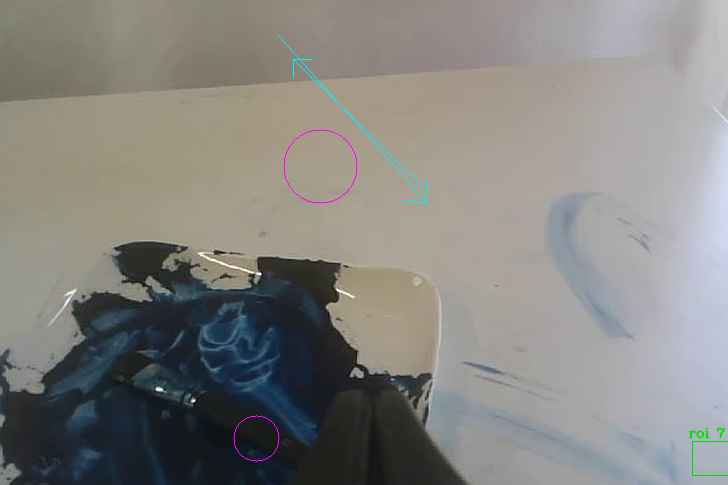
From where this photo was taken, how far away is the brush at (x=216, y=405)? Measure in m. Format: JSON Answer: {"estimate_m": 0.32}
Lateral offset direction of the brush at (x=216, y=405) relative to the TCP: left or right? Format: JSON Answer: {"estimate": "left"}
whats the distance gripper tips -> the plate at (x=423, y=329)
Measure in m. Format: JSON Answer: {"estimate_m": 0.22}
